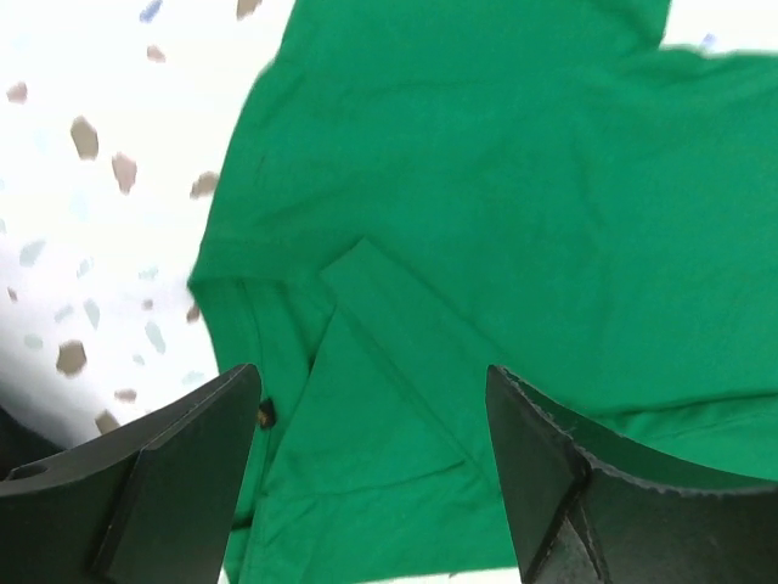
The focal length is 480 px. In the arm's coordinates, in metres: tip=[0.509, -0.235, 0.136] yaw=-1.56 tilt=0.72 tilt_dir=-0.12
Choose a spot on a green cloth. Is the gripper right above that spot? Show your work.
Green cloth: pixel (468, 185)
Where the gripper would land: (355, 314)
Offset right in the image ≈ 0.062 m
Offset up in the image ≈ 0.069 m
Image right, in the arm's axes = (cos(yaw), sin(yaw)) = (cos(-1.56), sin(-1.56)) = (0.011, -1.000)
Image up, in the arm's axes = (-sin(yaw), cos(yaw)) = (1.000, 0.011)
Move = offset right × image right + offset up × image up = 0.062 × (0.011, -1.000) + 0.069 × (1.000, 0.011) = (0.070, -0.061) m
New position = tip + move = (0.509, -0.235) + (0.070, -0.061) = (0.579, -0.296) m
Length of the move = √(0.070² + (-0.061)²) = 0.093 m
Lined up (within 0.02 m)? 0.093 ≥ 0.02, so no
